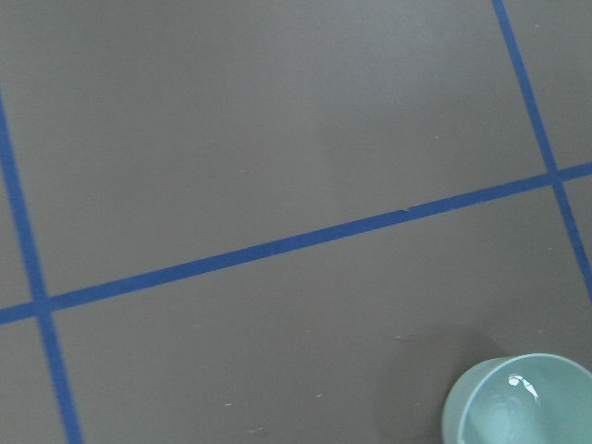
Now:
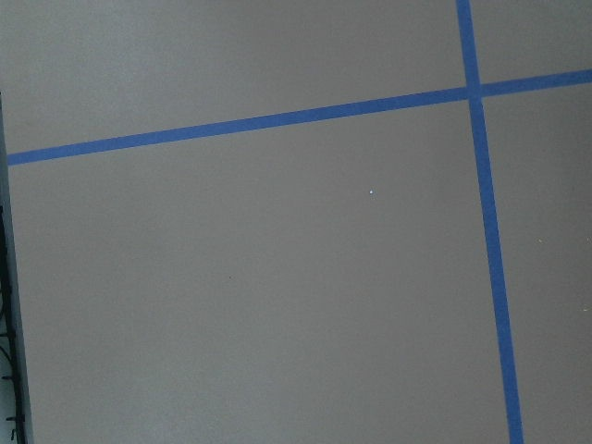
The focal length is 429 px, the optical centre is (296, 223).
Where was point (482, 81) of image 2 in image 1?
[50, 294]
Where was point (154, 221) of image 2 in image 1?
out of view
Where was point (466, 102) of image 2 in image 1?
[33, 319]
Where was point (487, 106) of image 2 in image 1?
[58, 322]
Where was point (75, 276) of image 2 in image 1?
out of view
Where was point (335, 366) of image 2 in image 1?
out of view
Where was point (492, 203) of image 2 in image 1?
[76, 434]
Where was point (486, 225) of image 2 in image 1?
out of view
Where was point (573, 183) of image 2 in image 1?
[164, 396]
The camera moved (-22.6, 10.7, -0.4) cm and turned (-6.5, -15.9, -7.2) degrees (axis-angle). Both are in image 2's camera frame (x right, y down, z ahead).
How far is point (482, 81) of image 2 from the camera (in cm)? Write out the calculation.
In image 1: (50, 294)
Lens distortion: small
Without the rotation = (50, 294) rotated by (6.5, 15.9, 7.2) degrees = (188, 219)
Disparity in x = 188 − 482 = -294 px
Pixels from centre = 188 − 296 = -108 px
Depth = (focal length × move right − pixels from centre × move ahead) / disparity = (429 × (-22.6) − (-108) × (-0.4)) / (-294) = (-9695.4 − 43.2) / (-294) = -9738.6 / (-294) = 33.1 cm
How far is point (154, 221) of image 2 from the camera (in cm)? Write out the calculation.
In image 1: out of view, so can't triangulate
Depth by eye ≈ 36.6 cm
